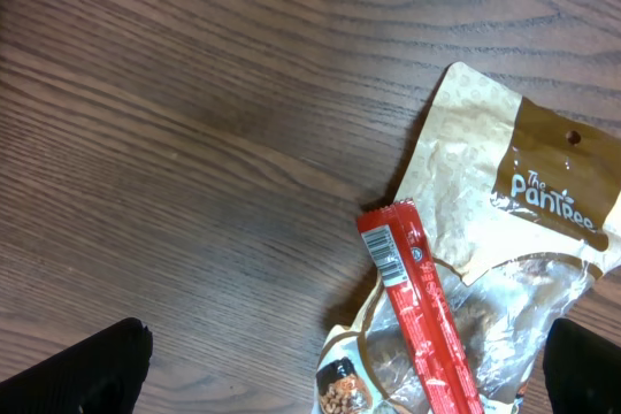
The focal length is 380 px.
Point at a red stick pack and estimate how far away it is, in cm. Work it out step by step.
Location: (391, 230)
Endpoints: (400, 323), (446, 304)
Size in pixels = √((446 − 400)² + (323 − 304)²) = 50 px
Physical size ≈ 2.7 cm
Distance = focal length × physical size / size in pixels = 380 × 2.7 / 50 = 20.5 cm
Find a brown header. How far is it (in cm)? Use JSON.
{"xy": [560, 168], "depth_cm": 19.3}
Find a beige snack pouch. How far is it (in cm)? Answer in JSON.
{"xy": [544, 201], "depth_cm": 19.2}
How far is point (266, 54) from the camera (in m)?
0.194
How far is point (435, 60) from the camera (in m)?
0.194
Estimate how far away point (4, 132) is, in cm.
20.6
